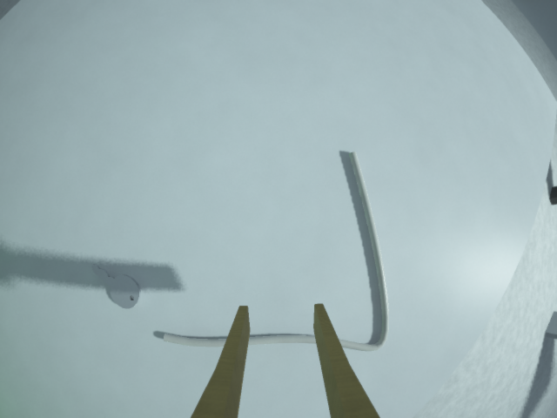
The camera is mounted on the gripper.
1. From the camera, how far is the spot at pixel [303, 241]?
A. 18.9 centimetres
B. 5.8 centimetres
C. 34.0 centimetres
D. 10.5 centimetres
A
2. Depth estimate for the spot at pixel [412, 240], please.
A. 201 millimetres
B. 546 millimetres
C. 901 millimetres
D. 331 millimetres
A
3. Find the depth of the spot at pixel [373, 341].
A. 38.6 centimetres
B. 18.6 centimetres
B
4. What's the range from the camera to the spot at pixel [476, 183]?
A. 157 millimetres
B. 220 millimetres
B
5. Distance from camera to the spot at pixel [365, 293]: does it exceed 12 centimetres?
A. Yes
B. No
A
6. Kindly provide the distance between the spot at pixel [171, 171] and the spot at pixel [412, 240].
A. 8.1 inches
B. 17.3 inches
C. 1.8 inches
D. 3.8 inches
A
